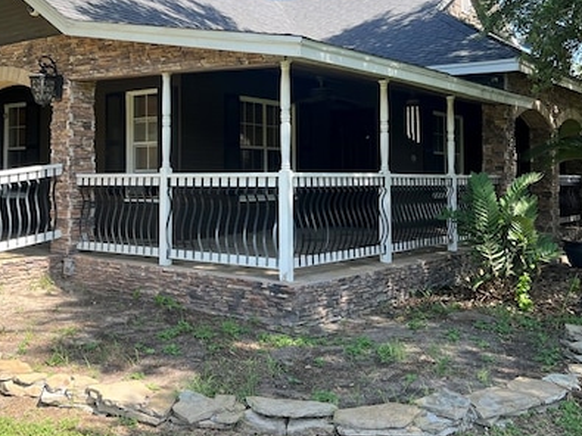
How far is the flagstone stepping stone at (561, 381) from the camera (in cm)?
498.0
